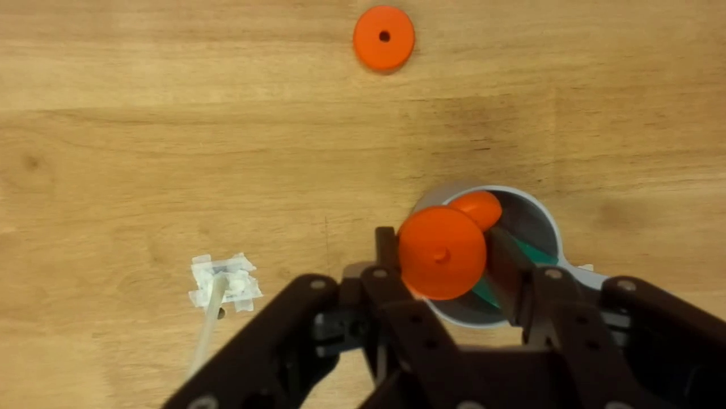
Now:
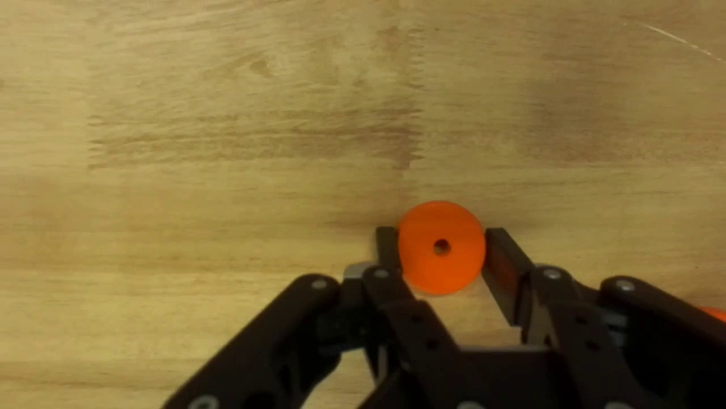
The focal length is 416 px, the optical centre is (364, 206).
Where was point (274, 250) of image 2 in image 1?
[258, 24]
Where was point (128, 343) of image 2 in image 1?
[165, 93]
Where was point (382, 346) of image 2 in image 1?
on the gripper
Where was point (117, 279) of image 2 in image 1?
[152, 47]
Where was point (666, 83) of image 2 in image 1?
out of view
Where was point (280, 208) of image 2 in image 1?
out of view
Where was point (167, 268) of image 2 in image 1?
[186, 39]
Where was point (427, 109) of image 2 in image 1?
out of view
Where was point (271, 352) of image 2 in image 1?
on the gripper
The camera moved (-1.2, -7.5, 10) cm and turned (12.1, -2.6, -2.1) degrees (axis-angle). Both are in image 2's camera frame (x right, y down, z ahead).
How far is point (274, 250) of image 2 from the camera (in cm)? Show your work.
Same point in image 1: (258, 24)
Lens distortion: small
Without the rotation = (258, 24) rotated by (-12.1, 2.6, 2.1) degrees = (289, 119)
Shift in y = 119 - 250 = -131 px
Pixels from centre = 119 - 206 = -87 px
Depth = (focal length * move down - pixels from centre * move ahead) / shift = (416 * (-7.5) - (-87) * 10) / (-131) = (-3120 - (-870)) / (-131) = -2250 / (-131) = 17.2 cm
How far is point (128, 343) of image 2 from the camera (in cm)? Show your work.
Same point in image 1: (165, 93)
Lens distortion: small
Without the rotation = (165, 93) rotated by (-12.1, 2.6, 2.1) degrees = (197, 178)
Shift in y = 178 - 343 = -165 px
Pixels from centre = 178 - 206 = -28 px
Depth = (focal length * move down - pixels from centre * move ahead) / shift = (416 * (-7.5) - (-28) * 10) / (-165) = (-3120 - (-280)) / (-165) = -2840 / (-165) = 17.2 cm
